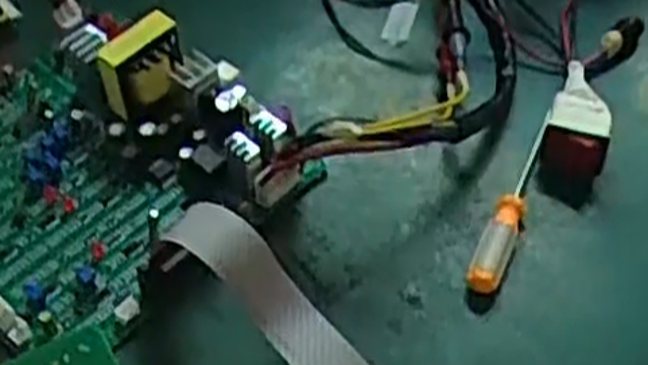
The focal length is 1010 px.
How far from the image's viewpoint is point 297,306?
0.436 metres

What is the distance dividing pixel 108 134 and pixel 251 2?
13.1 cm

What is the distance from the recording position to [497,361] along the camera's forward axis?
44.5 cm

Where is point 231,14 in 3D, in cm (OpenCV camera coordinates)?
(-5.5, -9.9, 58.8)

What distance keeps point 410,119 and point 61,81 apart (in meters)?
0.197

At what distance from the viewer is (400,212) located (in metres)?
0.494

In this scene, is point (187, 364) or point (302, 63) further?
point (302, 63)

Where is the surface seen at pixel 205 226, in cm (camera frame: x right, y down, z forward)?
(-4.9, 1.8, 41.6)

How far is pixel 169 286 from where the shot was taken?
46.1 cm

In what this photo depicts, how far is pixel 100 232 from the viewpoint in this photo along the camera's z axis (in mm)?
485

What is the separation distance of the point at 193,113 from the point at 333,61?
94mm

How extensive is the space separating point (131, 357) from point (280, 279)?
0.257ft

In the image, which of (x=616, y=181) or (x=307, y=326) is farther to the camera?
(x=616, y=181)

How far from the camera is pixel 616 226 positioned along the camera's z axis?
0.493 meters

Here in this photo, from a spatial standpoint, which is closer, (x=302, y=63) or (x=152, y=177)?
(x=152, y=177)

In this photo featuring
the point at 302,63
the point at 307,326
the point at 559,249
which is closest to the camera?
the point at 307,326

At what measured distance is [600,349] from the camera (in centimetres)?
44.8

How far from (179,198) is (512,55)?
0.637 feet

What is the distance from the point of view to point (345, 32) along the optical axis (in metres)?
0.561

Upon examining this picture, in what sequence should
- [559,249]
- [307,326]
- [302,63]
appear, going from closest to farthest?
[307,326], [559,249], [302,63]

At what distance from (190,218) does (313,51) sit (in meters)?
0.166

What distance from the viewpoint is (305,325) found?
1.426 ft

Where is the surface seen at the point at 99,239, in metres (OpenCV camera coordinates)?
(-0.108, 0.027, 0.483)
